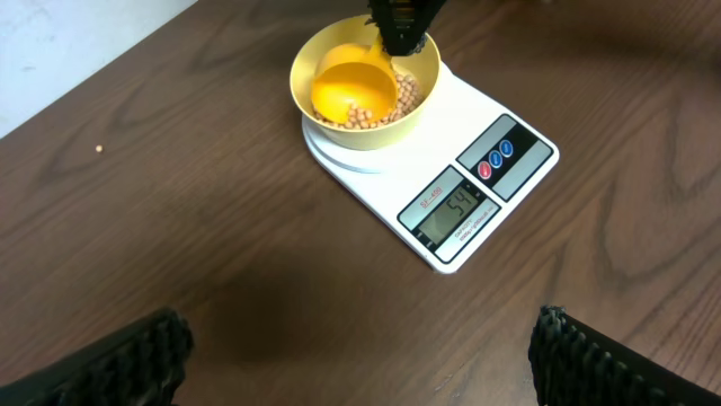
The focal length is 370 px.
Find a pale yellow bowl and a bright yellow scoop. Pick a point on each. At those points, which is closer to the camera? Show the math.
Pale yellow bowl: at (349, 29), depth ≈ 31.4 cm
Bright yellow scoop: at (354, 79), depth ≈ 26.0 cm
Compare the depths: 26.0 < 31.4
Closer: bright yellow scoop
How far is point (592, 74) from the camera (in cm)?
36.1
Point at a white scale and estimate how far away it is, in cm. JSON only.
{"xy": [442, 184], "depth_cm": 30.3}
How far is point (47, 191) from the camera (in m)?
0.37
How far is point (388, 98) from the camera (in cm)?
26.9
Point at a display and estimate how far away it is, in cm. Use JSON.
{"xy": [459, 204], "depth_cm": 29.7}
